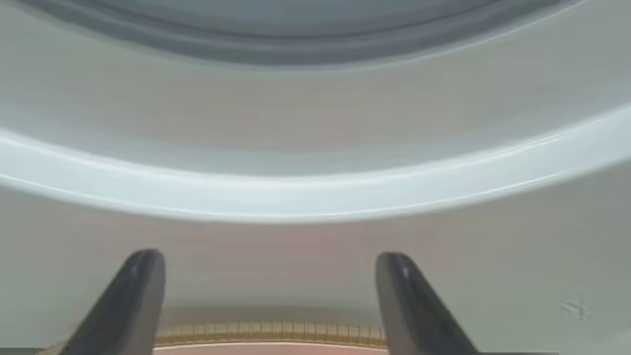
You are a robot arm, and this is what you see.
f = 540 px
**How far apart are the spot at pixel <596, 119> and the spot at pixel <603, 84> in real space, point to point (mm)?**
Around 16 mm, point to point.

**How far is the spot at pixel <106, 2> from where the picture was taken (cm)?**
About 19.9 cm from the camera.

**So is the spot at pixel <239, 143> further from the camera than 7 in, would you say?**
Yes

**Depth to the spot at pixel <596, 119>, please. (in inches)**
About 9.0 in from the camera.

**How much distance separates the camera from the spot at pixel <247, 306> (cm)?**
Its depth is about 30.5 cm.

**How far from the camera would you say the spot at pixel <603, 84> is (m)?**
It's 0.221 m away.

